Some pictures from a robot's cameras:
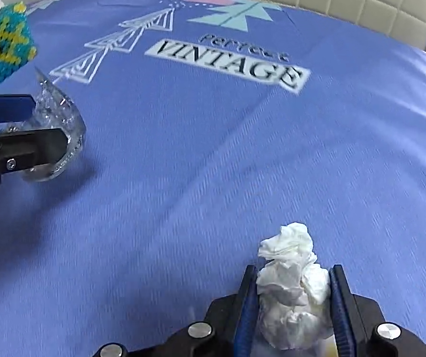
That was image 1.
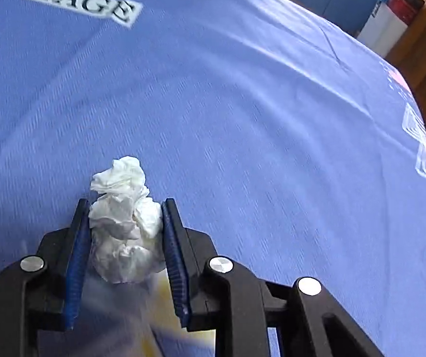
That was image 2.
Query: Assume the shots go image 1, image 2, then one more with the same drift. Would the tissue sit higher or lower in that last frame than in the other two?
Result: Higher.
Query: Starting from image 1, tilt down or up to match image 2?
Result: Down.
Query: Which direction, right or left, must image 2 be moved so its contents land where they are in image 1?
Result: Right.
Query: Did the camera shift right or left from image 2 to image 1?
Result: Left.
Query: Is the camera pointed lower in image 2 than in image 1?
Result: Yes.
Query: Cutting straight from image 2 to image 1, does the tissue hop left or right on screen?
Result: Right.
